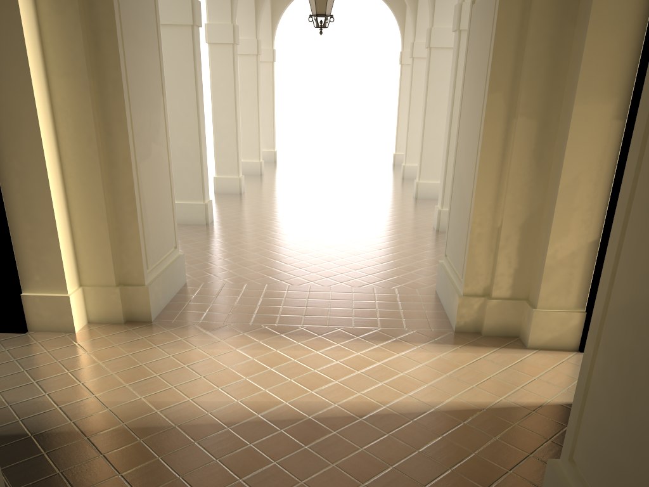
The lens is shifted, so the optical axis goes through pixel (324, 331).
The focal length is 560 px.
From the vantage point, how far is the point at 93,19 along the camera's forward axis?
5.30 metres

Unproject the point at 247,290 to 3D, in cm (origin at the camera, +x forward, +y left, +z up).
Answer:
(756, 105, 57)

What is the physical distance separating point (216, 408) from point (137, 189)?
2.77 metres

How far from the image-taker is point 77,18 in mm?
5213

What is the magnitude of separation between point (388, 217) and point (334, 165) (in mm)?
9836

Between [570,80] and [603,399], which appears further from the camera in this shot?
[570,80]

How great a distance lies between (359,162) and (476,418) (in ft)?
62.9

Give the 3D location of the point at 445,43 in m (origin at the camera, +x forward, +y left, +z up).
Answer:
(13.22, -2.89, 6.87)

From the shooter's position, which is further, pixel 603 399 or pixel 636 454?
pixel 603 399

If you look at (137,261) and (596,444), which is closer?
(596,444)

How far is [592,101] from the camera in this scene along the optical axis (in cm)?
505

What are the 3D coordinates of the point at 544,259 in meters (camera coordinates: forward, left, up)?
(5.67, -2.25, 0.75)

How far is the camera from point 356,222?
11710mm

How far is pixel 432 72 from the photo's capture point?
44.3 feet

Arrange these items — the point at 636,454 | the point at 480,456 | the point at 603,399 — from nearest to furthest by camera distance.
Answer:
the point at 636,454 < the point at 603,399 < the point at 480,456

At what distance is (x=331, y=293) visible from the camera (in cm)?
749

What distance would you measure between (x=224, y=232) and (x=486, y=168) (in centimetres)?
613

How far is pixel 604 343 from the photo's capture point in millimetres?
2851

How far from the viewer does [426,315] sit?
6817mm

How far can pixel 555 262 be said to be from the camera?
5.65 metres

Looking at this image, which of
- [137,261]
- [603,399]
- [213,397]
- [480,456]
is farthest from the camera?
[137,261]

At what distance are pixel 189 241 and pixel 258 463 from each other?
6731 millimetres

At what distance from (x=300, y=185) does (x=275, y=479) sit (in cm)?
1362
